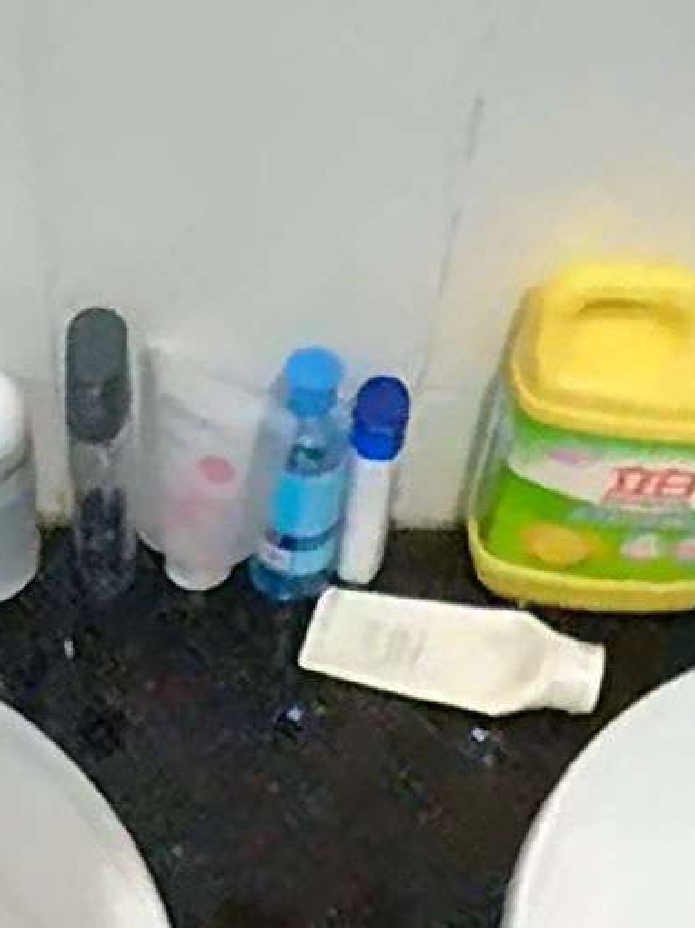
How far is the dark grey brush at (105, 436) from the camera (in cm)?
70.6
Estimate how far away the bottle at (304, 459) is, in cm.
71.6
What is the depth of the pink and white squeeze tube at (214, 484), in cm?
73.3
